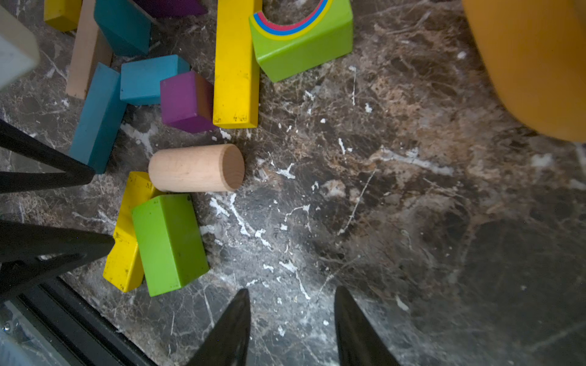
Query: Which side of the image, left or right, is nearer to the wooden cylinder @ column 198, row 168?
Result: Left.
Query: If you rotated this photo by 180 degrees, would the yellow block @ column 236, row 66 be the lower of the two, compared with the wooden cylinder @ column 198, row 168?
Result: Yes.
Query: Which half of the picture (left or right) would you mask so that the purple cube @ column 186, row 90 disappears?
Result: Left.
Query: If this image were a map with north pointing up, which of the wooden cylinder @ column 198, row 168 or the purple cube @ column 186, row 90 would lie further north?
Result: The purple cube.
